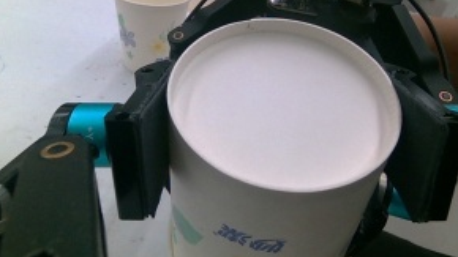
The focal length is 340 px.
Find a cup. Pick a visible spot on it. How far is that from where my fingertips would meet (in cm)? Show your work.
Where the fingertips would meet: pixel (269, 104), depth ≈ 11.4 cm
Cup: pixel (285, 90), depth ≈ 8.2 cm
Forward = object depth - fingertip depth = 8.2 - 11.4 = -3.2 cm
Right of the fingertips ≈ 0.1 cm
Down from the fingertips ≈ -0.5 cm
Distance = √(forward² + right² + down²) = √((-3.2)² + 0.1² + (-0.5)²) = 3.2 cm
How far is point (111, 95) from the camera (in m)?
0.310
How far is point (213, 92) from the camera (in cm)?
8.1
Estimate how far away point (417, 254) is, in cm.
35.3
